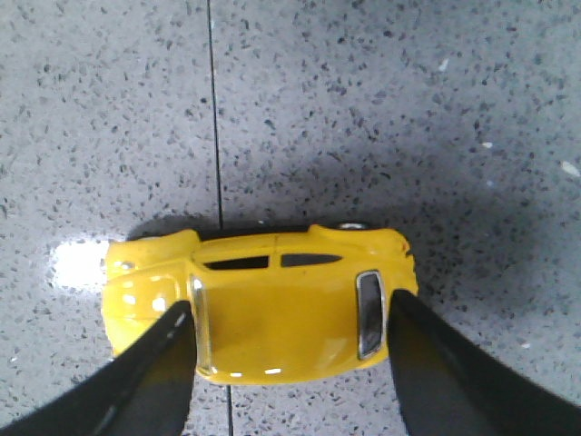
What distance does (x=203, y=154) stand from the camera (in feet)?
0.509

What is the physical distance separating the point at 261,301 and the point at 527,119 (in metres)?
0.110

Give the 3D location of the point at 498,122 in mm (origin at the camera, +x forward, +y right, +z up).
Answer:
(154, 72, 29)

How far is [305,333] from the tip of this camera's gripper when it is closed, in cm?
1.0

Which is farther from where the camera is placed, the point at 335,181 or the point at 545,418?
the point at 335,181

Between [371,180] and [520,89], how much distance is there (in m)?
0.058

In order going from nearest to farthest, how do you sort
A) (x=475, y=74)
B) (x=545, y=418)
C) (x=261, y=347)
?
(x=545, y=418) < (x=261, y=347) < (x=475, y=74)

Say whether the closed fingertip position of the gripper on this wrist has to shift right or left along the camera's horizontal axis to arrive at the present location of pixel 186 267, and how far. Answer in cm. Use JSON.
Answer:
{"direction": "left", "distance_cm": 3.3}

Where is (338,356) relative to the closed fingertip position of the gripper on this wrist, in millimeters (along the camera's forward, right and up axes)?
(12, 12, -11)

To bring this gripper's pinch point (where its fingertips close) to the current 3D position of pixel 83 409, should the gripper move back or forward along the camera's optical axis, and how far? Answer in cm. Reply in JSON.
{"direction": "back", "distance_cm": 4.7}

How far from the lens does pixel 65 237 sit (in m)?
0.159

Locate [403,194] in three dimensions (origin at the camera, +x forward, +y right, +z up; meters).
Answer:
(0.157, 0.041, 0.004)

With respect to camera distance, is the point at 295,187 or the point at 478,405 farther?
the point at 295,187

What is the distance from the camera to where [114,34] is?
150mm

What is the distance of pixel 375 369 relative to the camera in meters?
0.165

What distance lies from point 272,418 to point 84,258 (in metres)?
0.090

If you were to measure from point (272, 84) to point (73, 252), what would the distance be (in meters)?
0.091

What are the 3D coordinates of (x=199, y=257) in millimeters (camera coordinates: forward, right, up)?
(134, -26, -15)

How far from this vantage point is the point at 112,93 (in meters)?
0.153

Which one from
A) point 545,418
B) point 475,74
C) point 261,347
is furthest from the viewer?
point 475,74

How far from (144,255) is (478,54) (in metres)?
0.128

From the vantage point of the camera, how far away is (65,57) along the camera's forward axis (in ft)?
0.495

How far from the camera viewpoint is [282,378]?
0.417 ft

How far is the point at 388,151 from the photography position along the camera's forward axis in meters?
0.155

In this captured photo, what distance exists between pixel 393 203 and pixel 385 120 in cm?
2.9

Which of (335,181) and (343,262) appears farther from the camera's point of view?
(335,181)

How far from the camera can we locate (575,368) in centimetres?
16.5
